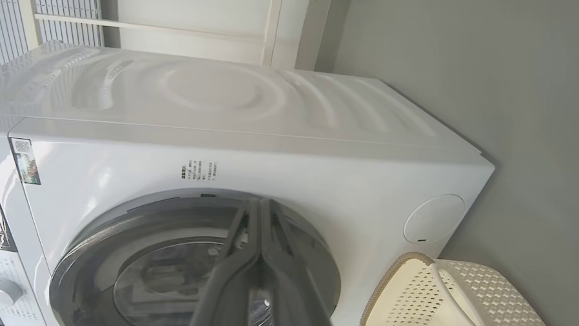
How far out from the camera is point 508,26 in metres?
0.516

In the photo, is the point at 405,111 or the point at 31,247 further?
the point at 405,111

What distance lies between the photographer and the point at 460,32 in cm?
60.5

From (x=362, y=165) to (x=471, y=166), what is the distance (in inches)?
6.51

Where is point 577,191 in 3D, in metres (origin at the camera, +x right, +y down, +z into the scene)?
(0.353, 0.035, 0.423)

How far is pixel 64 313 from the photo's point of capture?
0.408 metres

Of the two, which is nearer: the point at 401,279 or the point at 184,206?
the point at 184,206

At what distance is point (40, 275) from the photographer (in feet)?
1.413

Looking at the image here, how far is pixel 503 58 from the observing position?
0.521 meters

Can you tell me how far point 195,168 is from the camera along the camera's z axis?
0.387 m

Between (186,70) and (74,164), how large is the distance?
0.807 ft

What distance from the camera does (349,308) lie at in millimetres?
635

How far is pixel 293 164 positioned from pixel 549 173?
0.344 m

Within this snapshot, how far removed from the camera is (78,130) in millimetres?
343

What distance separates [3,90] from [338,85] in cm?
53.1

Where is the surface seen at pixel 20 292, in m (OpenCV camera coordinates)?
(-0.428, 0.208, 0.444)

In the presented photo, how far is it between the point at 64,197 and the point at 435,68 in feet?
2.261

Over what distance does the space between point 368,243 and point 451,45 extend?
405 millimetres

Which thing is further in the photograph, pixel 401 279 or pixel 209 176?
pixel 401 279

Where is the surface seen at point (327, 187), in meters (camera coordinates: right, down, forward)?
(0.049, 0.034, 0.445)

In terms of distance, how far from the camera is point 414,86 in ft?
2.352
